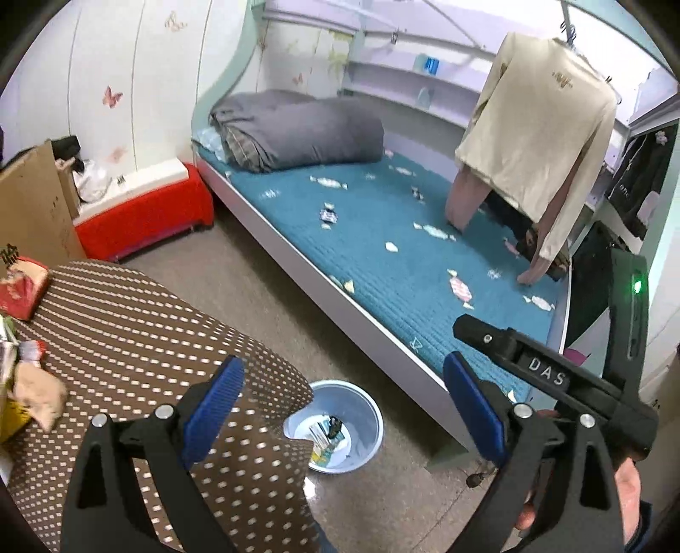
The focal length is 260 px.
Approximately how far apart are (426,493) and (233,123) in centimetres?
175.5

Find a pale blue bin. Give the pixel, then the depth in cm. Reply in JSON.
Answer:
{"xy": [366, 409], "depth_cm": 66.3}

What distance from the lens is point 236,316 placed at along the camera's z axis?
1049 mm

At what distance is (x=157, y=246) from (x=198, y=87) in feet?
3.22

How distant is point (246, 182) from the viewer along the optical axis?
1.00m

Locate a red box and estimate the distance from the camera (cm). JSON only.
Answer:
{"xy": [140, 217], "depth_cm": 100.9}

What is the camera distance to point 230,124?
101.9 cm

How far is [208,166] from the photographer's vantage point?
1.17m

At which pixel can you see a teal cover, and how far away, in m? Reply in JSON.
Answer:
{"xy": [404, 255], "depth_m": 0.823}

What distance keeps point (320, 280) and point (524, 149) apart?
0.74m

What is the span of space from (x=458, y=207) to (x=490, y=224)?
0.39m

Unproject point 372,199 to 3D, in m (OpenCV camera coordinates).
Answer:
(0.134, -0.365, 1.080)

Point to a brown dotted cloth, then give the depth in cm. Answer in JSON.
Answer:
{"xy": [128, 340], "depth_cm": 17.9}

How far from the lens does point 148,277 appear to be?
23.3cm

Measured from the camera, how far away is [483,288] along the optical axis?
77.6cm

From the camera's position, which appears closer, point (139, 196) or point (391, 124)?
point (139, 196)

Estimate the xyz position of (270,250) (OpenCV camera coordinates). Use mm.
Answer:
(-265, -124, 941)

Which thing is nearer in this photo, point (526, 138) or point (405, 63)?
point (526, 138)

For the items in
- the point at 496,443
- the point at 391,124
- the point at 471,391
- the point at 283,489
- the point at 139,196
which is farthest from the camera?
the point at 391,124

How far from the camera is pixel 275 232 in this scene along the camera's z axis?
856 mm

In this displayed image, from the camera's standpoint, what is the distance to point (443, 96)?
1209 millimetres
